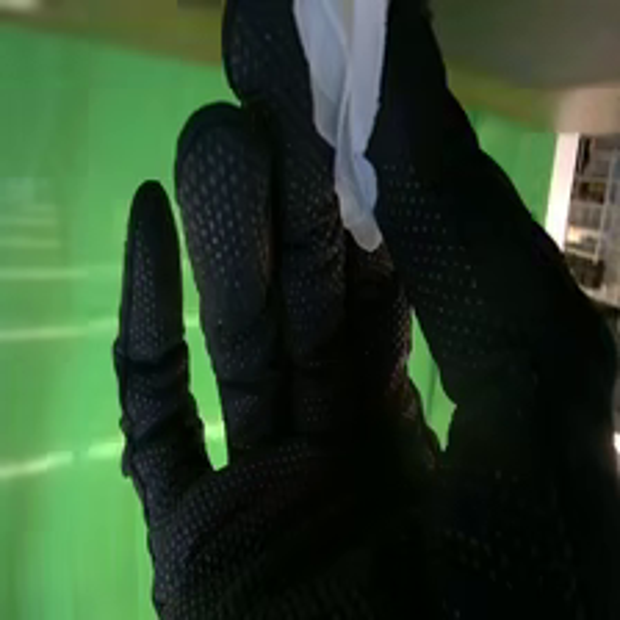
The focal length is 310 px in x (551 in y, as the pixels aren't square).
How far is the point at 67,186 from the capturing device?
0.600 metres

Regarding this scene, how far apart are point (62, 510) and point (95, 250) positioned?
321 millimetres

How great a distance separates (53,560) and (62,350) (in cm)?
26.6

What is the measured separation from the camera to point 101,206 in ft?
2.016

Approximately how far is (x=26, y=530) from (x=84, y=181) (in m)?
0.420

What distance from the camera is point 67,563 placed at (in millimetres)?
679

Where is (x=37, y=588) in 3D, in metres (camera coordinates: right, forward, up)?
(-0.580, 0.654, -0.332)

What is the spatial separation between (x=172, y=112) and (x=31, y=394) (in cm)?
42.5

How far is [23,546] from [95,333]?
11.30 inches

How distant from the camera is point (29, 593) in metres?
0.650

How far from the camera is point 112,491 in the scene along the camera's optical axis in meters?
0.685

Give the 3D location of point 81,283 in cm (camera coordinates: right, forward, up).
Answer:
(-46.0, 61.6, 2.7)

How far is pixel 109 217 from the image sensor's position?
62.0cm

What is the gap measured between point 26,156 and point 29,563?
464mm

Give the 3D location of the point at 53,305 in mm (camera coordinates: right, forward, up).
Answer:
(-508, 607, 2)

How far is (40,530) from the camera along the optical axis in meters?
0.643

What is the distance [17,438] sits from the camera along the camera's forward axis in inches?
24.70

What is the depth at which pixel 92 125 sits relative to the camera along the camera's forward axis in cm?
60.0
